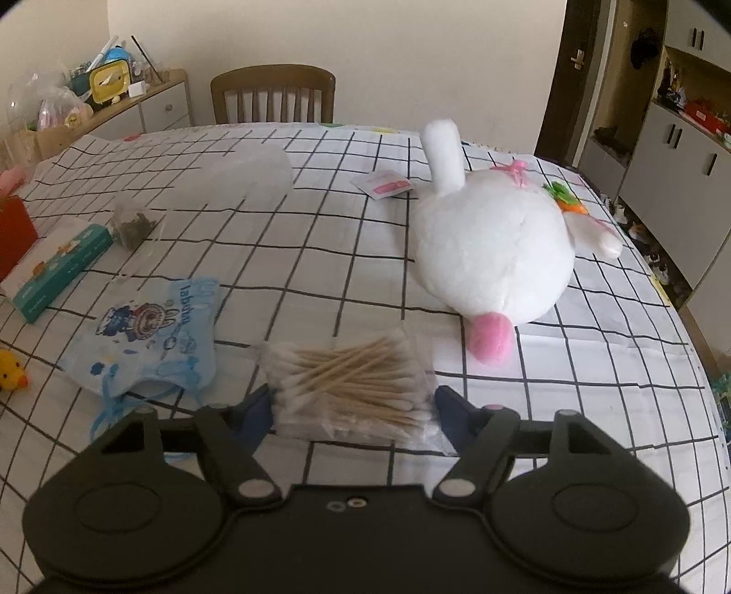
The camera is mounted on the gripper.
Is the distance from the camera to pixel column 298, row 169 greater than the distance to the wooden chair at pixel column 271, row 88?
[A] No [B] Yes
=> A
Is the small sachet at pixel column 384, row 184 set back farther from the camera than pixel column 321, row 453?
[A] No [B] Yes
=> B
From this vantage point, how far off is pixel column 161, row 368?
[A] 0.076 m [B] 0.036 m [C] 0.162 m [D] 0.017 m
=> C
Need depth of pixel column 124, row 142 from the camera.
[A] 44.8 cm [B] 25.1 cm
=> A
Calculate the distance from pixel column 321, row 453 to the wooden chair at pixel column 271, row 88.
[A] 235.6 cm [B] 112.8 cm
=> B
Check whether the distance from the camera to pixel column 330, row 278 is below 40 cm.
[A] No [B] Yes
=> B
